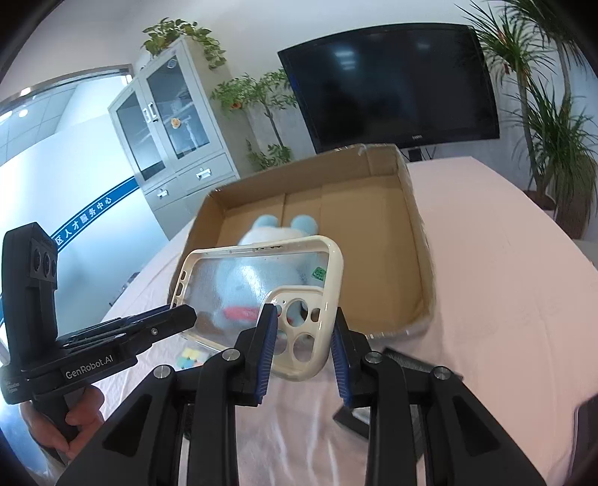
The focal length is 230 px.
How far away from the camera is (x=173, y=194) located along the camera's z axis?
1.37m

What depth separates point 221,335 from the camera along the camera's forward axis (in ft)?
0.53

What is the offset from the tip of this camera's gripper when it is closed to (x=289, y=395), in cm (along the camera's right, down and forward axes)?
(-1.3, 14.8, 13.3)

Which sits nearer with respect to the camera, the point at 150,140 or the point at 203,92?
the point at 203,92

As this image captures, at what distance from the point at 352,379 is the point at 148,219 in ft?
6.08

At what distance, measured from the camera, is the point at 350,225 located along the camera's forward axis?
1.339ft

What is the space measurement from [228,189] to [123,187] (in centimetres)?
131.7

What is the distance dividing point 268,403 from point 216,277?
0.19 metres

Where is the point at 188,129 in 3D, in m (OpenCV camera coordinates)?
(-0.669, -0.754, 1.141)

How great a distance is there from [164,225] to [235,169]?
2.557 ft

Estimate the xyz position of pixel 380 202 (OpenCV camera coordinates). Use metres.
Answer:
(0.156, -0.098, 0.415)

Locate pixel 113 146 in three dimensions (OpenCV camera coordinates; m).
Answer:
(-1.347, -0.781, 1.134)

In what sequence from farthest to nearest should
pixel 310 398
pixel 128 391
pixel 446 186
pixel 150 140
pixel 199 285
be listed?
pixel 150 140
pixel 446 186
pixel 128 391
pixel 310 398
pixel 199 285

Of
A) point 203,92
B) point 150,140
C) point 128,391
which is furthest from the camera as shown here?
point 150,140

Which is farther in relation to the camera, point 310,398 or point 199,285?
point 310,398

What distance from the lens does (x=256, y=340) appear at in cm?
8.8

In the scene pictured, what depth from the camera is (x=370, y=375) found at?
2.77 inches

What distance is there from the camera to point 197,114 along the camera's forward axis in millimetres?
1080

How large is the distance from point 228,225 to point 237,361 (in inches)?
20.47

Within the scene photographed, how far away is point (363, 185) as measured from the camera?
0.46m

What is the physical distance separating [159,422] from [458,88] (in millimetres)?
1497

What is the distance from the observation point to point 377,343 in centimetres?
28.1

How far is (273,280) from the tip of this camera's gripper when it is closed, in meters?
0.03

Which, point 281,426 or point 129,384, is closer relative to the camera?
point 281,426

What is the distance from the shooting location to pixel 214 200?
0.56 meters

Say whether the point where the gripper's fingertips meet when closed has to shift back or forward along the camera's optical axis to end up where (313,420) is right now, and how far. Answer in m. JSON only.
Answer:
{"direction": "forward", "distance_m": 0.096}

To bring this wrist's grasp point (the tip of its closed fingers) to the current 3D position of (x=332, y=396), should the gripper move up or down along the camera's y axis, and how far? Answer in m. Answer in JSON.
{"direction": "down", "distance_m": 0.139}
